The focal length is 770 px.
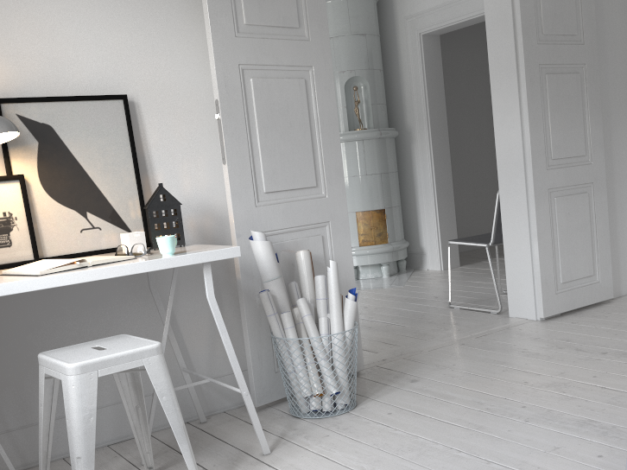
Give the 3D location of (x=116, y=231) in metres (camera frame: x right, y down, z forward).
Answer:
(-0.78, -0.01, 3.07)

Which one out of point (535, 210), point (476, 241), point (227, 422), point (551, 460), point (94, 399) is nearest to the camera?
point (94, 399)

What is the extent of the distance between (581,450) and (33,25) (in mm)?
2510

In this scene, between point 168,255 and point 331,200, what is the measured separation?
1173 mm

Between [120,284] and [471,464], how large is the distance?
1.57 metres

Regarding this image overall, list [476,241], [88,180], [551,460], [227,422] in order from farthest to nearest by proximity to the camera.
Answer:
1. [476,241]
2. [227,422]
3. [88,180]
4. [551,460]

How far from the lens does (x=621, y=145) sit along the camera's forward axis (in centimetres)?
490

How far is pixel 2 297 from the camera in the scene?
2.92m

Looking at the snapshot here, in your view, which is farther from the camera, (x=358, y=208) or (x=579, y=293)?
(x=358, y=208)

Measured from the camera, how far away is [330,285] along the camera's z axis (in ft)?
10.8

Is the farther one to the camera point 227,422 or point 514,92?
point 514,92

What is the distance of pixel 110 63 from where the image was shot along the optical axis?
3138mm

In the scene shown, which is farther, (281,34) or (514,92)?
(514,92)

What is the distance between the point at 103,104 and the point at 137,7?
45 cm

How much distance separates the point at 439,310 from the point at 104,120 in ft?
9.28

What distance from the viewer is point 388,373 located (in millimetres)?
3706

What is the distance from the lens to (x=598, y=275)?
469 cm

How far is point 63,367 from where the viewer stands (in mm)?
2256

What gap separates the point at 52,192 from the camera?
295 centimetres

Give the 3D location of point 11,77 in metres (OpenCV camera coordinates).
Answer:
(-1.12, -0.59, 2.94)

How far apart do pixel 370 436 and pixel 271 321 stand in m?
0.64

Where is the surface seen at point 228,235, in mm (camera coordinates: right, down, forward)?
(-375, 3, 3415)

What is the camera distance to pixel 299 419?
316 centimetres
